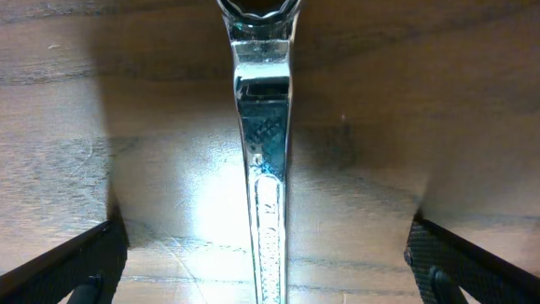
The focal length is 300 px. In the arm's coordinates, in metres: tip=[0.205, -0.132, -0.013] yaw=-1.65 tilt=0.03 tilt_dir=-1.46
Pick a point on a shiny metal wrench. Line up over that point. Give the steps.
Shiny metal wrench: pixel (260, 32)
Where the gripper would land: (260, 243)
Error right in the image: about 0.001 m
Error up in the image: about 0.064 m
Image right, in the arm's axes = (cos(yaw), sin(yaw)) = (cos(-1.65), sin(-1.65)) = (-0.079, -0.997)
Image up, in the arm's axes = (-sin(yaw), cos(yaw)) = (0.997, -0.079)
Move = error right * image right + error up * image up = 0.001 * (-0.079, -0.997) + 0.064 * (0.997, -0.079) = (0.064, -0.006) m
New position = tip + move = (0.205, -0.132) + (0.064, -0.006) = (0.269, -0.138) m
Distance to move = sqrt(0.064^2 + (-0.006)^2) = 0.064 m
Lined up before moving (within 0.02 m)? 0.064 >= 0.02, so no
